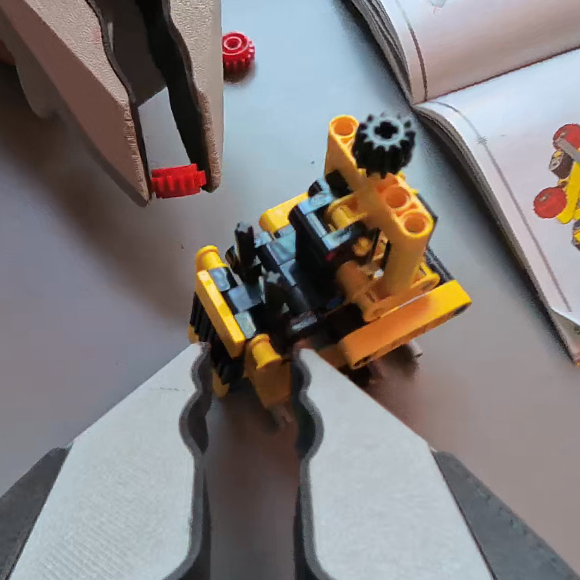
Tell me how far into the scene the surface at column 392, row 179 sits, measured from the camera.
12.2 cm
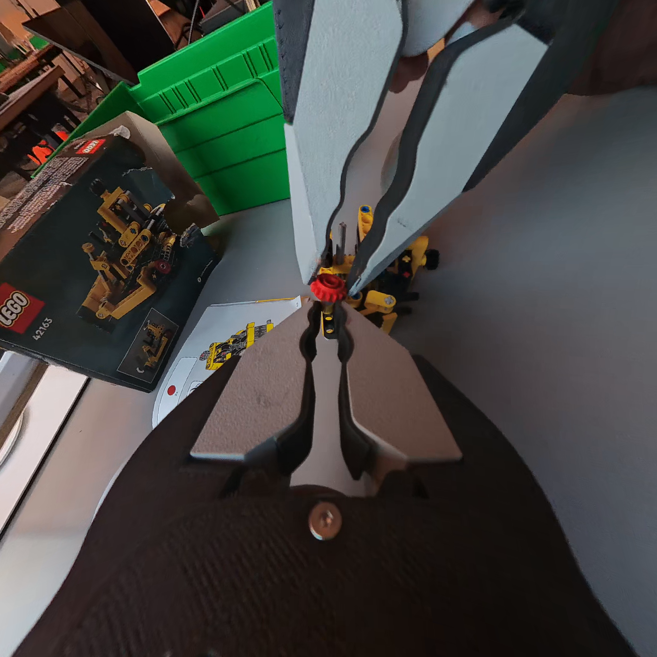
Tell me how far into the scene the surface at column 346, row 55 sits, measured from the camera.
7.9 cm
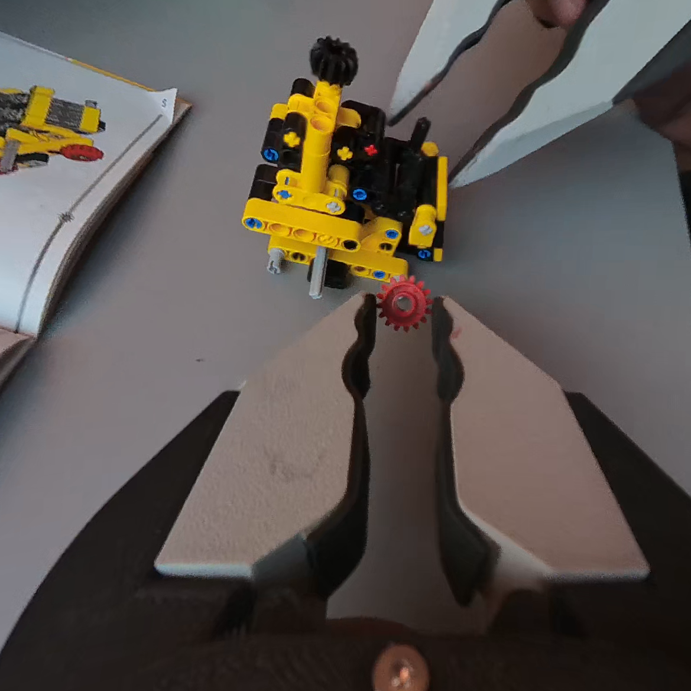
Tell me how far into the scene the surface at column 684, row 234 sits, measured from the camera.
24.6 cm
